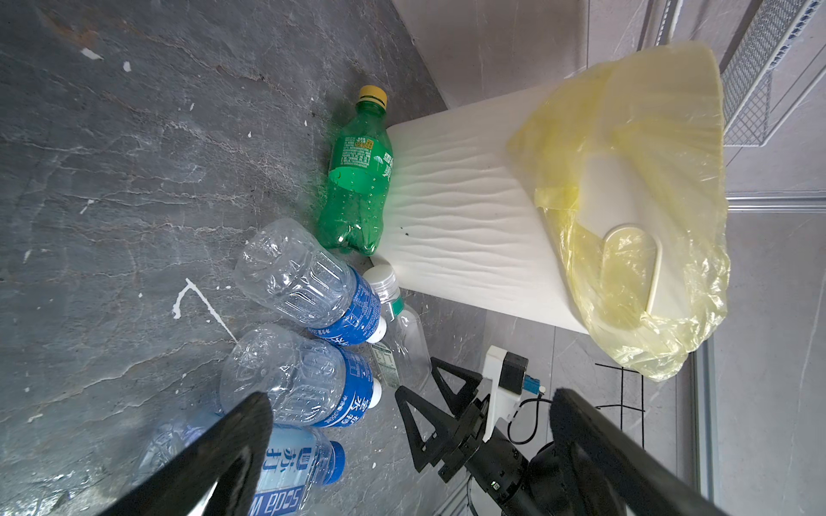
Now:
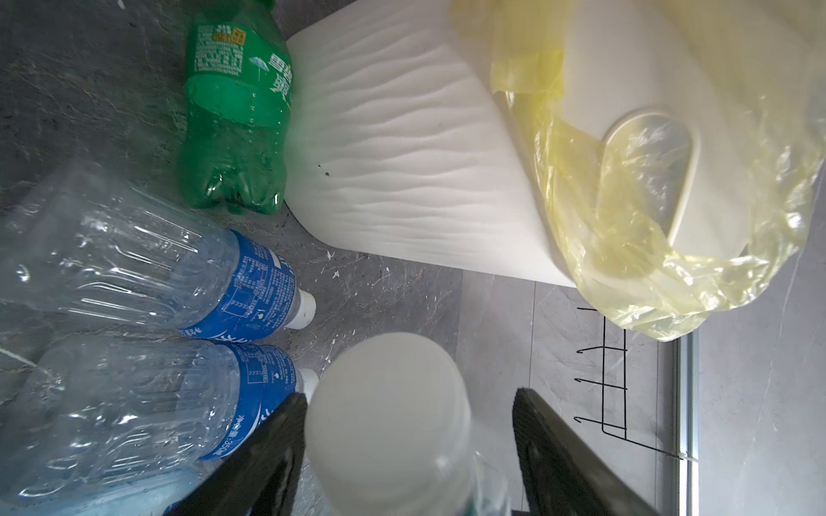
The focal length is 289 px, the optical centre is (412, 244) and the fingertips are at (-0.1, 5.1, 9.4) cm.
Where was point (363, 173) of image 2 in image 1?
[435, 237]
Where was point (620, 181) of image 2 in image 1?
[615, 264]
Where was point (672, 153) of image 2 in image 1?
[647, 251]
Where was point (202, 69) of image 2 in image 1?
[346, 163]
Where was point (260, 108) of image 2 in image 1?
[376, 187]
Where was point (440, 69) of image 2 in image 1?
[498, 180]
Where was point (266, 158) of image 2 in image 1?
[375, 219]
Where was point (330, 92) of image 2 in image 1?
[416, 181]
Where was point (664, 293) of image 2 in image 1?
[644, 339]
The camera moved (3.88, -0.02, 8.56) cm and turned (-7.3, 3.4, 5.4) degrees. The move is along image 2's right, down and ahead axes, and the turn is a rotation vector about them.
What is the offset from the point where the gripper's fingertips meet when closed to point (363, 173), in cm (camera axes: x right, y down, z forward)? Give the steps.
Same point in image 1: (435, 237)
Lens distortion: small
With the camera's turn undone = (435, 237) rotated by (7.3, -3.4, -5.4) degrees = (415, 199)
Parallax in x = 415 - 363 = 52 px
Pixels from centre = 415 - 412 = 3 px
Depth = (focal length * move right - pixels from centre * move ahead) / parallax = (289 * 3.88 - 3 * 8.56) / 52 = (1121.32 - 25.68) / 52 = 1095.64 / 52 = 21.1 cm
Right of the camera ≈ -3.6 cm
Down from the camera ≈ -4.9 cm
Offset = (right, down, depth) - fingertips = (-3.6, -4.9, 21.1) - (-0.1, 5.1, 9.4) = (-3.5, -10.0, 11.7) cm
Between the fingers? no
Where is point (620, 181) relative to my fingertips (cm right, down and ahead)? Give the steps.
Same point in image 1: (615, 264)
Lens distortion: small
With the camera's turn undone = (615, 264) rotated by (7.3, -3.4, -5.4) degrees = (590, 209)
Parallax in x = 590 - 620 = -30 px
Pixels from centre = 590 - 412 = 178 px
Depth = (focal length * move right - pixels from centre * move ahead) / parallax = (289 * 3.88 - 178 * 8.56) / (-30) = (1121.32 - 1523.68) / (-30) = -402.36 / (-30) = 13.4 cm
Right of the camera ≈ 9.7 cm
Down from the camera ≈ -2.7 cm
Offset = (right, down, depth) - fingertips = (9.7, -2.7, 13.4) - (-0.1, 5.1, 9.4) = (9.8, -7.8, 4.0) cm
Between the fingers? no
